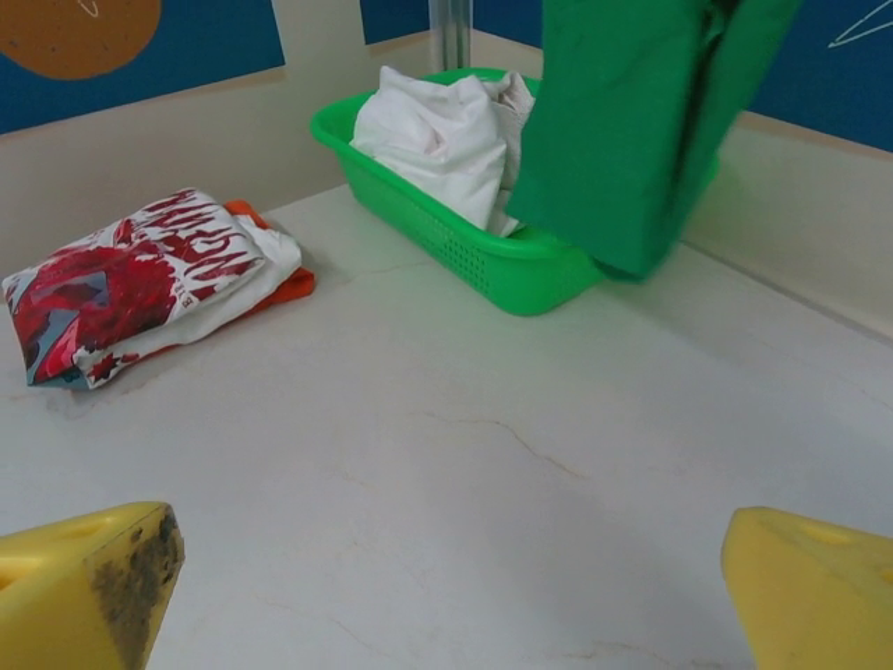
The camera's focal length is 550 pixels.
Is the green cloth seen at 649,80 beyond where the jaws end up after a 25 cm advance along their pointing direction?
no

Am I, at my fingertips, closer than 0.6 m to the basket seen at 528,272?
yes

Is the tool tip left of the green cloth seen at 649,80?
yes

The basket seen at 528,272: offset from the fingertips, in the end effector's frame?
6.0 cm right / 7.5 cm down / 33.2 cm forward

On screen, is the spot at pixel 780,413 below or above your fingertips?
above

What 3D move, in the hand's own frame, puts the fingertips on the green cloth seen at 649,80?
8.2 cm right / 6.5 cm up / 18.2 cm forward

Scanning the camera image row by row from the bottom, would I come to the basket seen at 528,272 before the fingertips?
no

